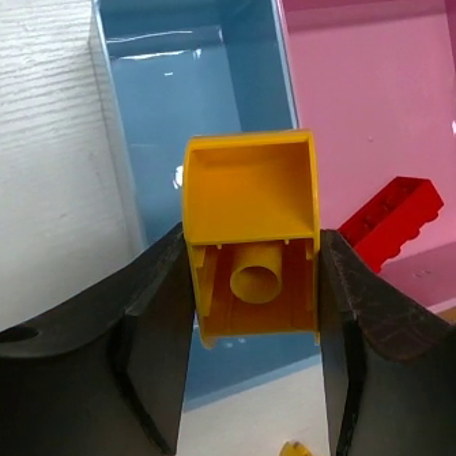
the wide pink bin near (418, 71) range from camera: 33.6 cm
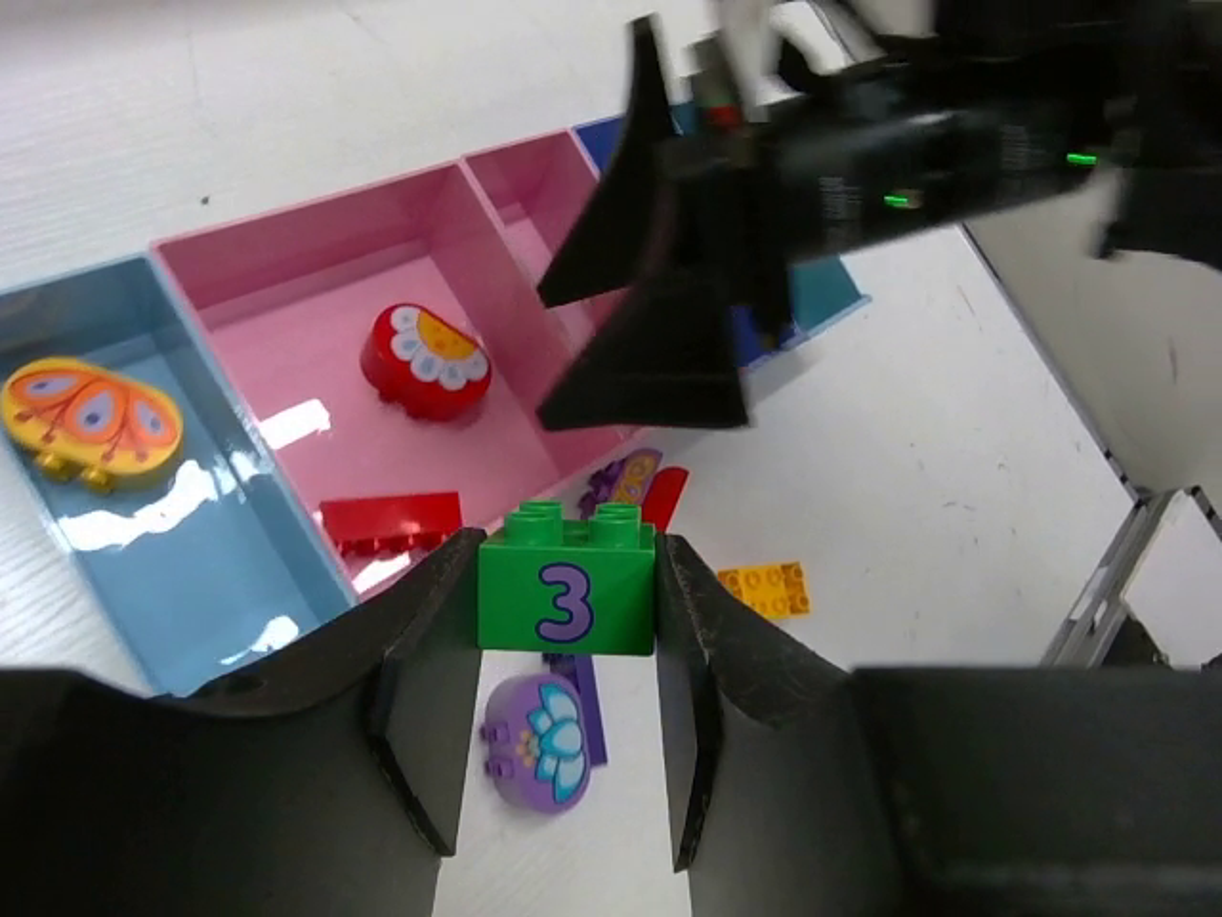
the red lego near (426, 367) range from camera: 36.9 cm
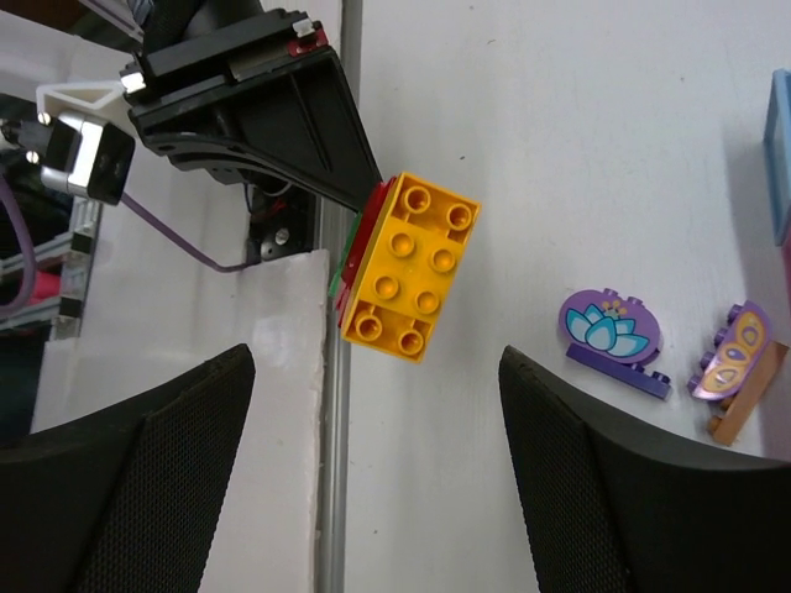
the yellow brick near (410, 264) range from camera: 17.1 cm
